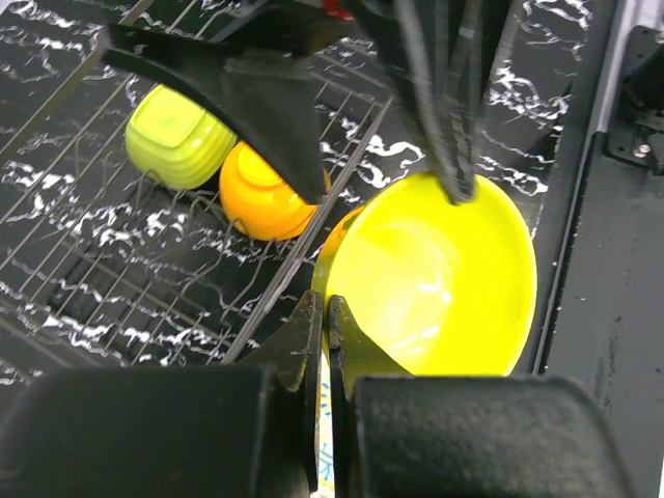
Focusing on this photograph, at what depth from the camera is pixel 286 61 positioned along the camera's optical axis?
203 mm

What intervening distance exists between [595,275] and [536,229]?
0.242 feet

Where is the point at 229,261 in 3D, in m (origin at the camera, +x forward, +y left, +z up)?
(0.418, 0.107, -0.009)

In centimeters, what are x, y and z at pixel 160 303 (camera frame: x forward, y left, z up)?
(40.4, 17.4, -5.1)

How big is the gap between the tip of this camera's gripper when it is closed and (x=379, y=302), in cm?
5.8

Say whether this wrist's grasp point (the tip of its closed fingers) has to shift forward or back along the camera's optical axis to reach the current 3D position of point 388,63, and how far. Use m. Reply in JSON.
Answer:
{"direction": "back", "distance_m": 0.030}

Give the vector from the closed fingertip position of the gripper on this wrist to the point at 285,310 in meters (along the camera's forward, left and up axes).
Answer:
(0.256, 0.046, -0.039)

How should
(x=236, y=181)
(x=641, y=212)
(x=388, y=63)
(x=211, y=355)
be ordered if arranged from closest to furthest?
(x=388, y=63) < (x=236, y=181) < (x=211, y=355) < (x=641, y=212)

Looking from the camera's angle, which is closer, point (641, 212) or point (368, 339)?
point (368, 339)

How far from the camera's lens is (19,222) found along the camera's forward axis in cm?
42.6

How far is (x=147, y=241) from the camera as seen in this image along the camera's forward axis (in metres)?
0.42

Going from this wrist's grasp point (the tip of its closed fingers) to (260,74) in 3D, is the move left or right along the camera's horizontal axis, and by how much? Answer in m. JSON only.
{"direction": "left", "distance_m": 0.033}

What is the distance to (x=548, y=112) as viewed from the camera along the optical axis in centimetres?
47.9

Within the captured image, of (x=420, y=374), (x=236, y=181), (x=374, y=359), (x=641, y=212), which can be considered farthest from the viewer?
(x=641, y=212)

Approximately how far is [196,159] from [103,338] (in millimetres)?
198

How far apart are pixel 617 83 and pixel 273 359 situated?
1.913 ft

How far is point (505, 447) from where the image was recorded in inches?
1.25

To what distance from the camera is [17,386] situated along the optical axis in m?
0.38

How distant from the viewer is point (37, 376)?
383 mm

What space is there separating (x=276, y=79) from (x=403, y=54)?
0.10 metres

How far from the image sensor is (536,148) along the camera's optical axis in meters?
0.47

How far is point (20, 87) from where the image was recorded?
1.556 feet

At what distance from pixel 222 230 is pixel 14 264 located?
216mm

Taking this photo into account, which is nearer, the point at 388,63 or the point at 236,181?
the point at 388,63

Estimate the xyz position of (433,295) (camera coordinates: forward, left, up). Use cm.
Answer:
(21.2, -5.2, -2.2)

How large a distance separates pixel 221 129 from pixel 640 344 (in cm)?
46.9
